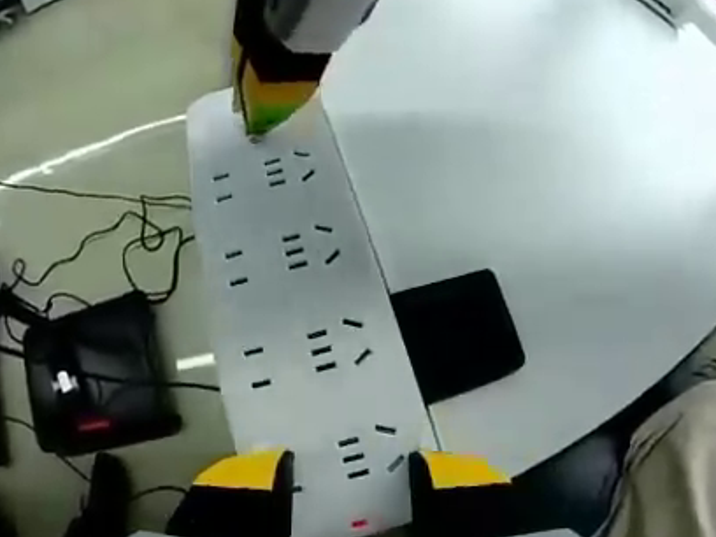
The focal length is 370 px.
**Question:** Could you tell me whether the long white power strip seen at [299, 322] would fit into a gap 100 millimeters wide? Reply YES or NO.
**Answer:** YES

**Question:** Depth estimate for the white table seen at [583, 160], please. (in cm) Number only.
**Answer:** 21.1

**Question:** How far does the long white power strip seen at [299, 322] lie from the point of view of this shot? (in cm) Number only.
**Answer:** 14.0

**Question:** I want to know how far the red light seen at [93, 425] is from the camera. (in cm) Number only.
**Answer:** 71.1

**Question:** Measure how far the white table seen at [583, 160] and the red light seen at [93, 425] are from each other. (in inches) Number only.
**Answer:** 40.9

